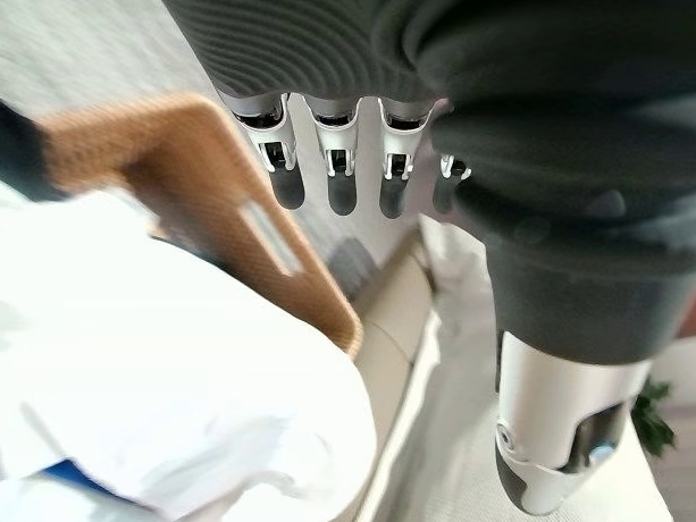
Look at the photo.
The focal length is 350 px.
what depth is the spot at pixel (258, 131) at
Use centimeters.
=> roughly 14.0 centimeters
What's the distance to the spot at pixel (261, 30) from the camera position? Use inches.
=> roughly 2.9 inches
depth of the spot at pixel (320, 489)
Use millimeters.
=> roughly 199 millimeters
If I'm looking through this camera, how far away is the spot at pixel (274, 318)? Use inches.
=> roughly 10.5 inches
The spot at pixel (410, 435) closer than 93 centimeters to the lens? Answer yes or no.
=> yes
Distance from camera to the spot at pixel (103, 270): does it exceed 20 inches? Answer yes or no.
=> no
